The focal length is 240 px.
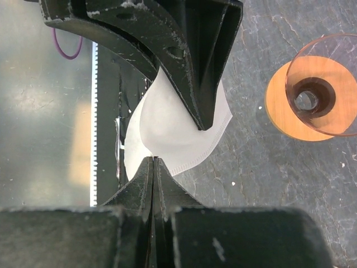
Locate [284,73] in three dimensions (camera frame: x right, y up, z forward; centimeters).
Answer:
(14.9, 8.6, 35.4)

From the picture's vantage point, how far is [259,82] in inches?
19.84

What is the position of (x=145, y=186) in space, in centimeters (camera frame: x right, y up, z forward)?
(-1.3, -2.1, 9.6)

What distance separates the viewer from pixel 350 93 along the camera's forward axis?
0.348 meters

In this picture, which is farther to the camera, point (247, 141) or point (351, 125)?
point (247, 141)

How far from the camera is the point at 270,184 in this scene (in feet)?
1.603

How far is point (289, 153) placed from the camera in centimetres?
49.0

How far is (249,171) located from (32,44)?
0.587 m

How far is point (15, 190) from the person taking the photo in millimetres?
535

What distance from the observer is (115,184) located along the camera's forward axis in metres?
0.513

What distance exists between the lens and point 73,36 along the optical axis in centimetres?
54.9

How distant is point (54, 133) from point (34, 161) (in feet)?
0.275

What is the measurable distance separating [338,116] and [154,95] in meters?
0.311

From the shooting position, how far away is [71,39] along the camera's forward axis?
21.58 inches

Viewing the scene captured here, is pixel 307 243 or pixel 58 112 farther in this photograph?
pixel 58 112

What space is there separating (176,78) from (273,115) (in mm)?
266

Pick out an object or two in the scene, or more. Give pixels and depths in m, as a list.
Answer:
- coffee filter (172, 134): 0.157 m
- dripper (278, 106): 0.349 m

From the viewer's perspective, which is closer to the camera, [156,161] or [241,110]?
[156,161]
